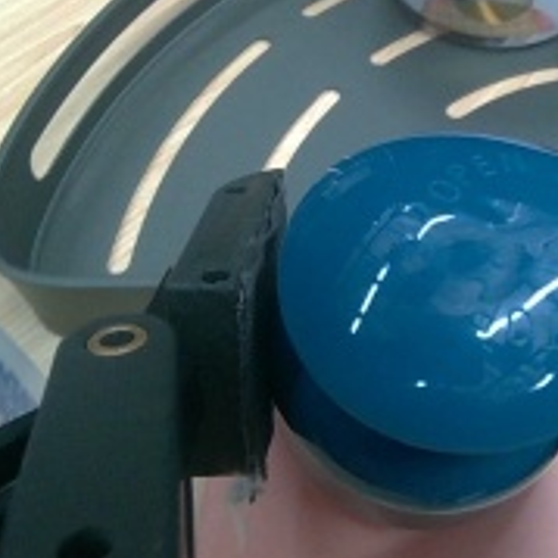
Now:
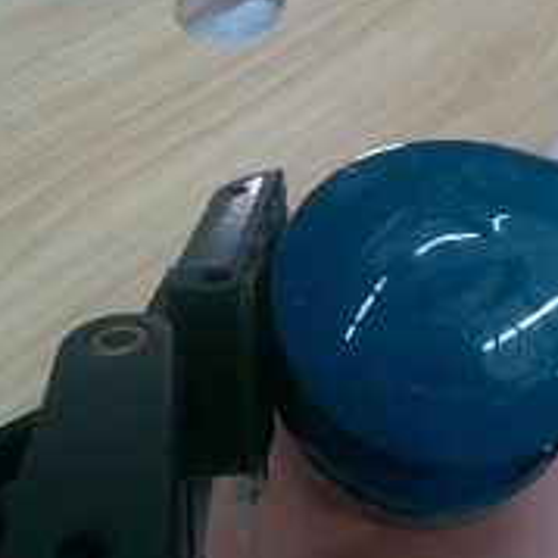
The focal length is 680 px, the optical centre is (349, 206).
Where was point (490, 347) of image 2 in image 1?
moved
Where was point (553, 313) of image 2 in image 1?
moved
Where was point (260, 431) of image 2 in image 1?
on the gripper
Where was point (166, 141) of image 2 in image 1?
out of view
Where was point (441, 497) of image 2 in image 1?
on the gripper
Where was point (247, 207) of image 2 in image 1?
on the gripper
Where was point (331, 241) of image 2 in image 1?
on the gripper
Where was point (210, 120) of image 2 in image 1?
out of view
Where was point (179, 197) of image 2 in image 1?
out of view
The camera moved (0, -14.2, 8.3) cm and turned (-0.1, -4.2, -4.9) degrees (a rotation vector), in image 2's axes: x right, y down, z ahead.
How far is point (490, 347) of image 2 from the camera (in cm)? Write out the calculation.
Same point in image 1: it moved, so can't triangulate
Estimated depth: about 6.8 cm
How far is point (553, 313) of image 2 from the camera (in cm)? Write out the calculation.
Same point in image 1: it moved, so can't triangulate
Estimated depth: about 7.0 cm
